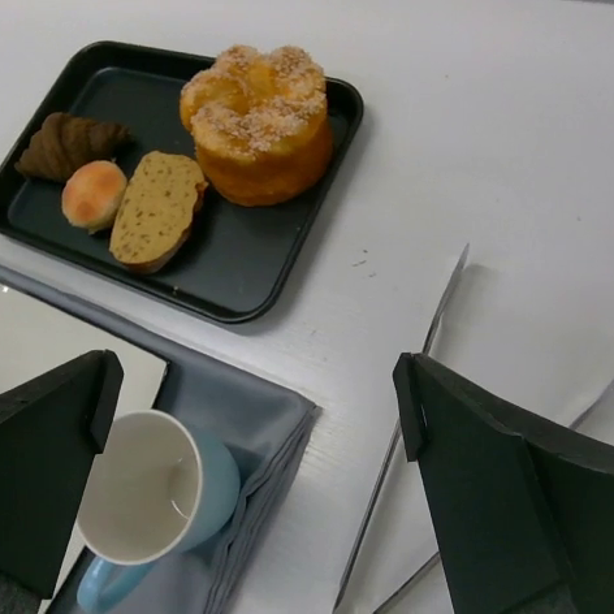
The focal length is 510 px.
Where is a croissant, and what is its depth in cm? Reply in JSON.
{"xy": [69, 142], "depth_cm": 48.2}
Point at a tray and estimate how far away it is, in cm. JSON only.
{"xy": [225, 276], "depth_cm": 43.3}
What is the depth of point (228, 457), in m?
0.351
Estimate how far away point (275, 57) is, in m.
0.405
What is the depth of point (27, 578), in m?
0.103
